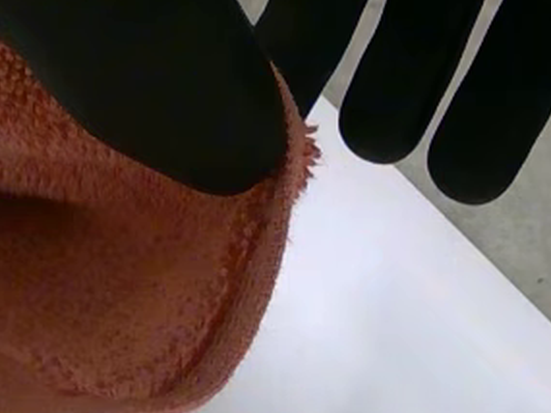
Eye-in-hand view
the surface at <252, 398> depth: 27.7 centimeters.
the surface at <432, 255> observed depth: 52.8 centimeters.
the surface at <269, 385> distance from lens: 28.9 centimeters.
